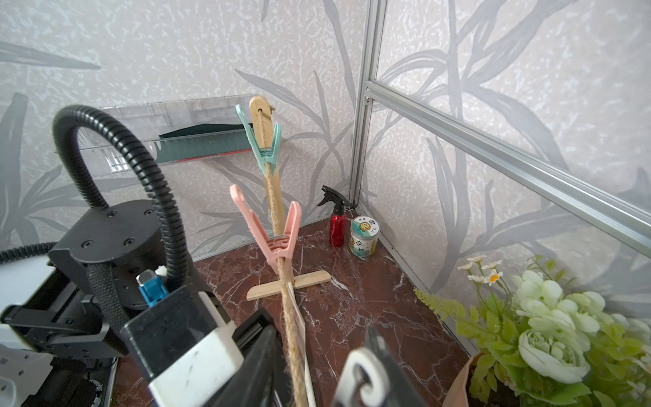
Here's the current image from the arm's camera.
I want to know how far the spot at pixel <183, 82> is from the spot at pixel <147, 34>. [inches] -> About 3.4 in.
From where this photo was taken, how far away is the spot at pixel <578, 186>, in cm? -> About 28.7 cm.
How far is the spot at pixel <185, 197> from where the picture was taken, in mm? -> About 627 mm.
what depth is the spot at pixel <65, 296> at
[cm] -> About 18.5 cm.
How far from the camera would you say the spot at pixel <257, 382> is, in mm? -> About 67 mm.
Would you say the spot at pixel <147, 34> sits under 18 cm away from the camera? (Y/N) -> N.
